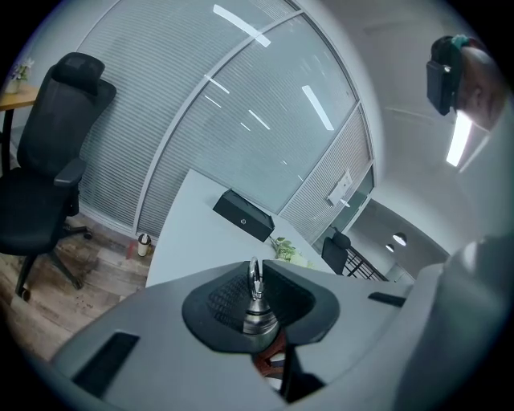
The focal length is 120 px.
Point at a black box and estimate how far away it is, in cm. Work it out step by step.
Position in the image: (239, 212)
Endpoints: (219, 198), (271, 232)
Size in pixels = sqrt((271 - 219)**2 + (232 - 198)**2) = 62 px
Physical size ~ 23.8 cm
Distance from the camera = focal length * physical size / size in pixels = 120 * 23.8 / 62 = 46.1 cm
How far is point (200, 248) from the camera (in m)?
0.26
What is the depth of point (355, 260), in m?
2.21
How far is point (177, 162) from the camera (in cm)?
65.4
